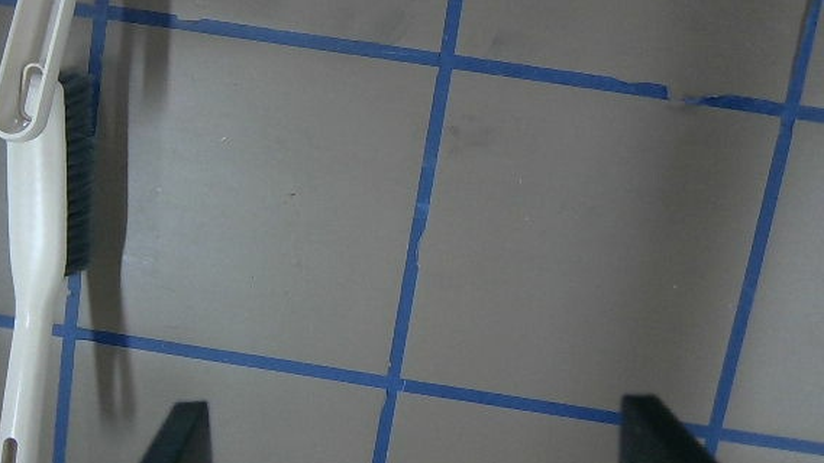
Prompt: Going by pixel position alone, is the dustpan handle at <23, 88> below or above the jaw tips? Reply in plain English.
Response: The dustpan handle at <23, 88> appears above the jaw tips in the photo.

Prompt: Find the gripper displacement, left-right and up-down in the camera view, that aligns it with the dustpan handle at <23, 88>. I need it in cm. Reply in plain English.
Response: The move is 21.2 centimeters to the left and 8.5 centimeters up.

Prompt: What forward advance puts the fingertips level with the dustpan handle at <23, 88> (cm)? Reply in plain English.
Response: Approximately 24.2 centimeters.

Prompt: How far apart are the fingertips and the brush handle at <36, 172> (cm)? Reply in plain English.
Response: approx 35.6 centimeters

